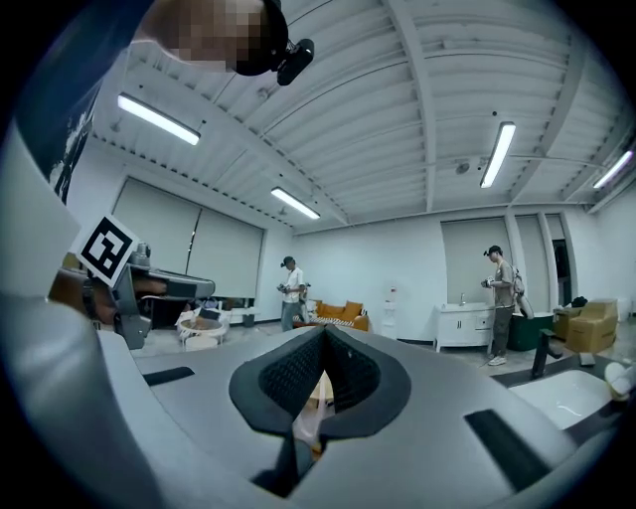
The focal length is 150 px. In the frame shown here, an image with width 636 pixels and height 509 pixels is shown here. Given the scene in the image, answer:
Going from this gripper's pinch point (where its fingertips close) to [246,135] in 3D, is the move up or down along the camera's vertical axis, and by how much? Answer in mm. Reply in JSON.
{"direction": "up", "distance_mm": 1466}

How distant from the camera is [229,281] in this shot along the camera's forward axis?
309.2 centimetres

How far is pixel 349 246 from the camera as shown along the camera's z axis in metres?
3.643

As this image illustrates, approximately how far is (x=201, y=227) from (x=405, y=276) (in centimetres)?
439.4

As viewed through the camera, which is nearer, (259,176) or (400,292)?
(259,176)

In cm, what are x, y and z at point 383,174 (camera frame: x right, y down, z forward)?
(87.1, -122.9, 209.3)

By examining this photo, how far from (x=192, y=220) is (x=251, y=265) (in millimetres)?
1755

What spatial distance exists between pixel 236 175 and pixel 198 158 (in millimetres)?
703

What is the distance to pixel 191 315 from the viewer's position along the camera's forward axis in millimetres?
1955

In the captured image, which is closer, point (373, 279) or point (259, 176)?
point (259, 176)

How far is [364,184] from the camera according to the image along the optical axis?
7.905 ft

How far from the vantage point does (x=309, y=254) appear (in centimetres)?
423.1

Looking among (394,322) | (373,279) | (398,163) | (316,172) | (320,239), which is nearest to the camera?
(398,163)

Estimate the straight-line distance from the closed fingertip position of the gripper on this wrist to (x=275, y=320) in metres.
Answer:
4.389

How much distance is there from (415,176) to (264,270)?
385.7 cm

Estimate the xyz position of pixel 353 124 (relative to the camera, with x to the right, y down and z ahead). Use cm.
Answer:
(29.6, -144.3, 136.4)

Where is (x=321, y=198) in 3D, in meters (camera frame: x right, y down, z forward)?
(-0.096, -1.032, 2.693)

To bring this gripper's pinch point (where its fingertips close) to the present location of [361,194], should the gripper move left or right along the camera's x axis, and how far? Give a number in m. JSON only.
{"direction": "right", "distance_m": 0.660}

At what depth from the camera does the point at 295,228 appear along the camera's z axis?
462.1cm

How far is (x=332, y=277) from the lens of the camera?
369.9 centimetres

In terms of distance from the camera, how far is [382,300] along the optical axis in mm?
2959

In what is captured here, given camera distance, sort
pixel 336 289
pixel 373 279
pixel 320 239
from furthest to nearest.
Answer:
pixel 320 239, pixel 336 289, pixel 373 279

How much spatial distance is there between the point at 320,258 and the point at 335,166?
2.438 m

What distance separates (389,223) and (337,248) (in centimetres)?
138.9

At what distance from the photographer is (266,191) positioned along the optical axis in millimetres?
2765

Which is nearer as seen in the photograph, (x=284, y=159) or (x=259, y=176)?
(x=284, y=159)

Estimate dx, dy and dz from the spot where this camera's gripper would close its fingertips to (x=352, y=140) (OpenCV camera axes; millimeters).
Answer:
(321, -1449, 1479)
